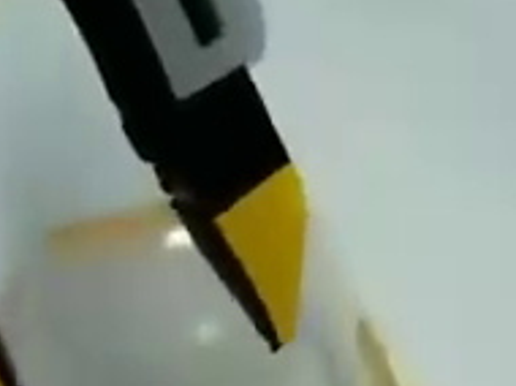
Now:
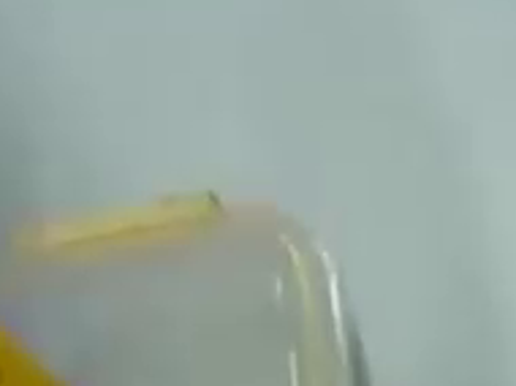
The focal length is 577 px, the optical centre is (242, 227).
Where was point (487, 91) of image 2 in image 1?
[386, 127]
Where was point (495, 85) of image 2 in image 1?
[392, 123]
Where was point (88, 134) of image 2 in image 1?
[38, 182]
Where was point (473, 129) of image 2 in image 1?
[380, 156]
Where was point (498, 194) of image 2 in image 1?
[408, 203]
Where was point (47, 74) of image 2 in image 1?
out of view
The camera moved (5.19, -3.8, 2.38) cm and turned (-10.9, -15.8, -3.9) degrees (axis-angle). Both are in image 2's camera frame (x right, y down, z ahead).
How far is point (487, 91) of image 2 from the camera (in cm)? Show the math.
Same point in image 1: (386, 127)
Lens distortion: too large to triangulate
Estimated depth ≈ 21.6 cm
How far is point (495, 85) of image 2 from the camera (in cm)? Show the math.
Same point in image 1: (392, 123)
Lens distortion: too large to triangulate
Estimated depth ≈ 21.6 cm
